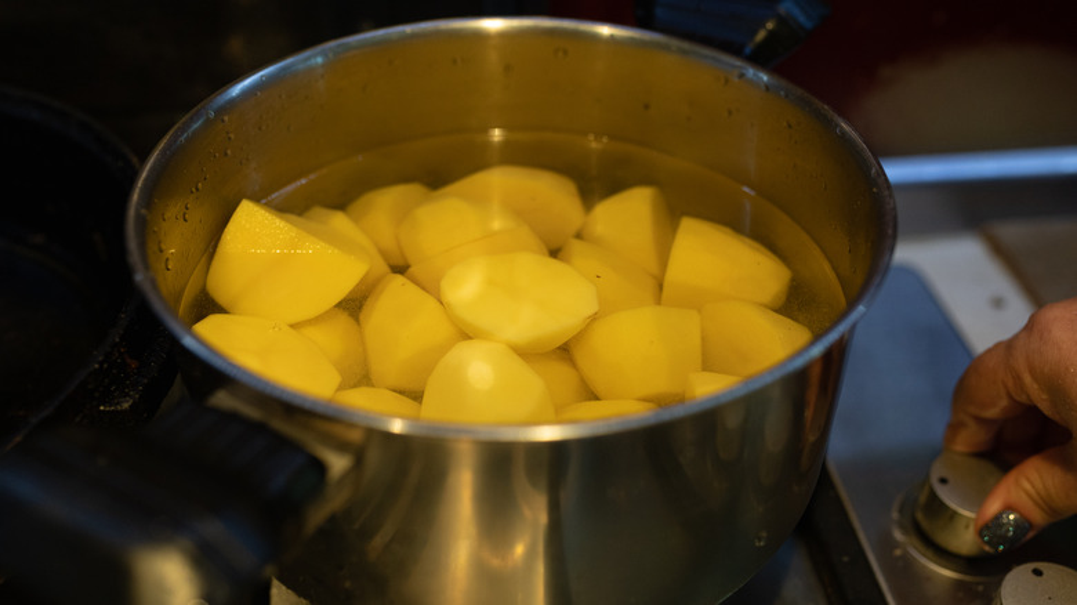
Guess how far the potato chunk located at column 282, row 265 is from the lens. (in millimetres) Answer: Roughly 445 mm from the viewpoint.
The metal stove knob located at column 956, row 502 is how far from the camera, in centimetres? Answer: It's about 46.0 cm away.
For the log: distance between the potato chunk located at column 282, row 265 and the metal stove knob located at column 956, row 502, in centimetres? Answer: ~23.3 cm
